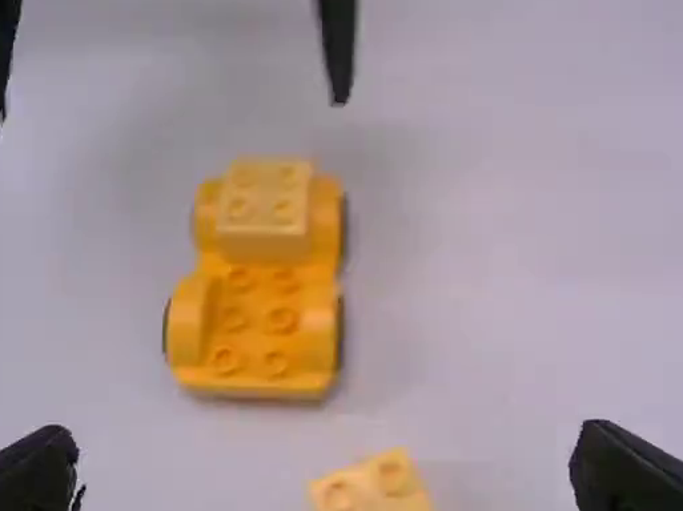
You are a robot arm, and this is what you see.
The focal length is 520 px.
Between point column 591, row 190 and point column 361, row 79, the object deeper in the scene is point column 361, row 79.
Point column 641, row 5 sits 13.7 inches from the camera.
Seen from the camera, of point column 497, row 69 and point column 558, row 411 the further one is point column 497, row 69.
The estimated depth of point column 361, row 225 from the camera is 9.2 inches.
